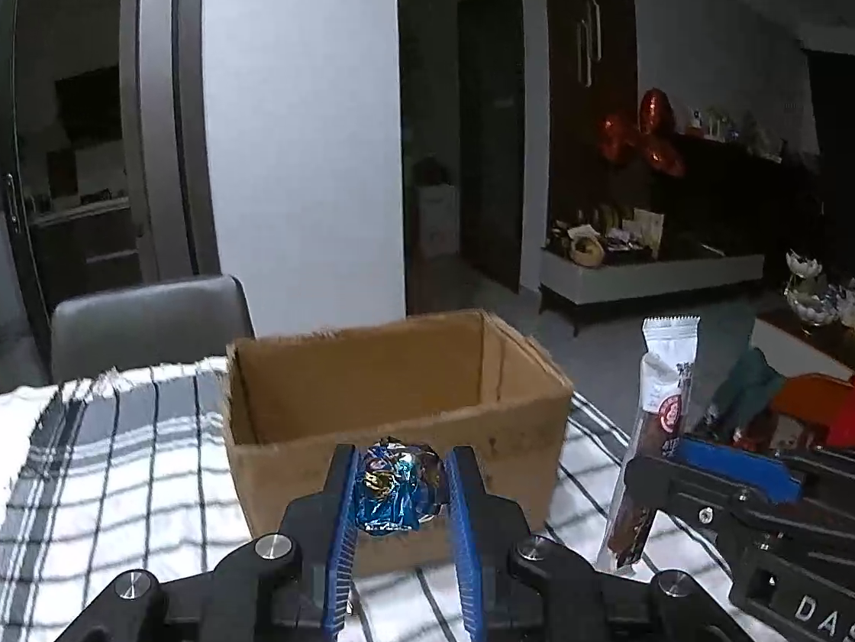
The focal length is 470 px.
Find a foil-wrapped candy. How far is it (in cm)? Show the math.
Location: (398, 495)
Edge pixels: (398, 440), (398, 531)
Span in pixels = 531 - 440 = 91 px
Actual span ≈ 2.4 cm
Depth = focal length · actual span / span in pixels = 470 · 2.4 / 91 = 12.4 cm
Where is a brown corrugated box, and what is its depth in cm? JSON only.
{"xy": [456, 377], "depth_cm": 44.8}
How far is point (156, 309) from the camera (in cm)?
69.8
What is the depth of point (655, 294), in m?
2.655
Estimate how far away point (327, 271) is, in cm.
148.2
